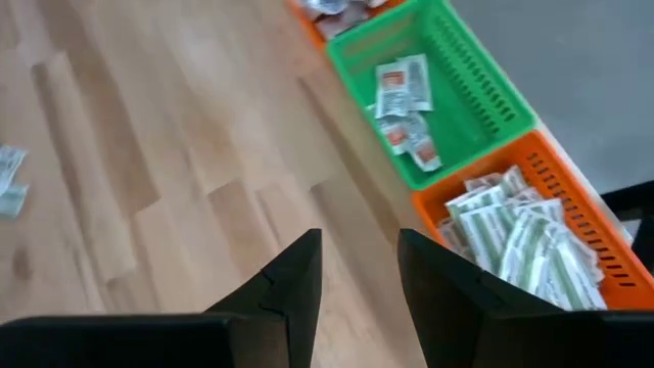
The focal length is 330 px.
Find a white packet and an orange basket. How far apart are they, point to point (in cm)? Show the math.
White packet: pixel (393, 98), depth ≈ 31.9 cm
Orange basket: pixel (627, 284), depth ≈ 23.5 cm
Offset in the image plane ≈ 21.7 cm
Depth offset = 31.9 - 23.5 = 8.4 cm
Total distance = sqrt(offset in the image plane^2 + depth offset^2) = sqrt(21.7^2 + 8.4^2) = 23.3 cm
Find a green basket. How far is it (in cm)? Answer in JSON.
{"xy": [482, 116], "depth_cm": 30.0}
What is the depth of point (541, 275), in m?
0.235
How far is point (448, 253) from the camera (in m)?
0.085
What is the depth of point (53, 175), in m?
0.347
